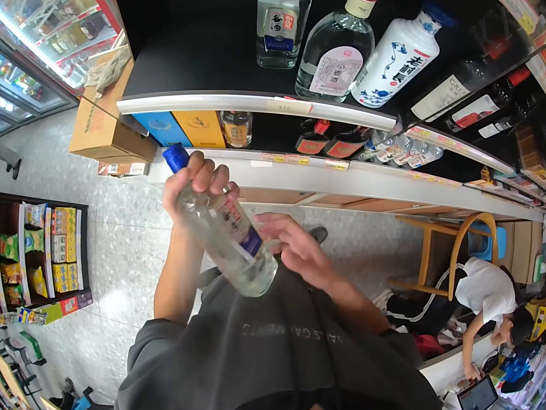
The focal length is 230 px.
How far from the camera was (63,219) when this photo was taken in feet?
3.414

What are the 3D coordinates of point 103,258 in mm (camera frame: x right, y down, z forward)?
(-1282, 401, 1311)

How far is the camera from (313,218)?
58.74 inches

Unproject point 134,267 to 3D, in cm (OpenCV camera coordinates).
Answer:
(-96.5, 43.5, 131.8)

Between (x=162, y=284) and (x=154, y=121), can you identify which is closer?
(x=162, y=284)

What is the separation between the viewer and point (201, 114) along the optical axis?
0.444 meters

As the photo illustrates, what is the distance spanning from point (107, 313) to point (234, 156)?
1633 millimetres

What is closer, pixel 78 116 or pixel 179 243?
pixel 179 243

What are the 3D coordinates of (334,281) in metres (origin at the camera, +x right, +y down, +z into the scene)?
(0.091, 0.112, 0.311)

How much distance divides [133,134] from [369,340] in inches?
26.88

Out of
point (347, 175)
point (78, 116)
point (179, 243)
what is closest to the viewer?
point (179, 243)

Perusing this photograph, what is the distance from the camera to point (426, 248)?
1.132 meters

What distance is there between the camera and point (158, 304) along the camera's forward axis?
1.136 feet

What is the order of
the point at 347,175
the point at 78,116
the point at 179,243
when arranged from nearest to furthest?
the point at 179,243 < the point at 78,116 < the point at 347,175

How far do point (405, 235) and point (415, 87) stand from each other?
59.23 inches

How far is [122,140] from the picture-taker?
45.2 centimetres

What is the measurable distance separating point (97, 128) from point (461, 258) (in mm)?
1628

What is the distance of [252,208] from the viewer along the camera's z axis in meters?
1.475

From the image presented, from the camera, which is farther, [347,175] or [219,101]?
[347,175]

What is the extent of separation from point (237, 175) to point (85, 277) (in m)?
1.534

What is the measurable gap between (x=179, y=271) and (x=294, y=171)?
46.8cm

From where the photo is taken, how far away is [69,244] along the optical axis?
3.466 ft

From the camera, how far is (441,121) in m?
0.346
